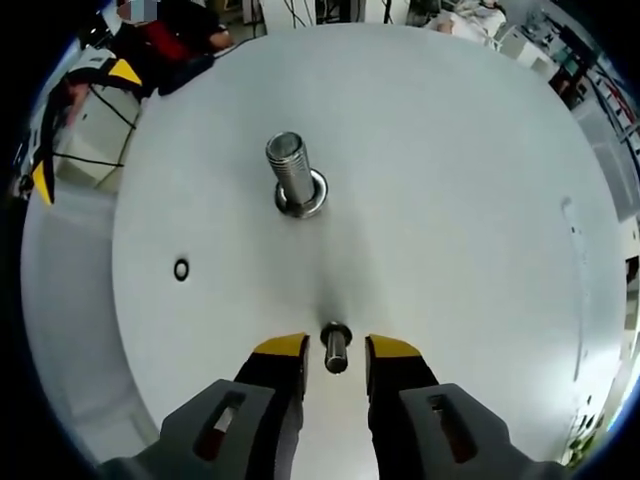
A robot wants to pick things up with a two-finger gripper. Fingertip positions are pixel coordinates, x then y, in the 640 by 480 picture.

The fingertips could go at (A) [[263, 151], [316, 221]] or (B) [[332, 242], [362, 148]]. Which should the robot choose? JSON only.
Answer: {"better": "A", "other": "misses"}

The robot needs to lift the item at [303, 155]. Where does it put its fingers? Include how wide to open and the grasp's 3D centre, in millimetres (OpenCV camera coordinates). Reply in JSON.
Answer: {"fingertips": [[262, 191], [329, 167]], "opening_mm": 41, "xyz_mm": [-18, -38, 118]}

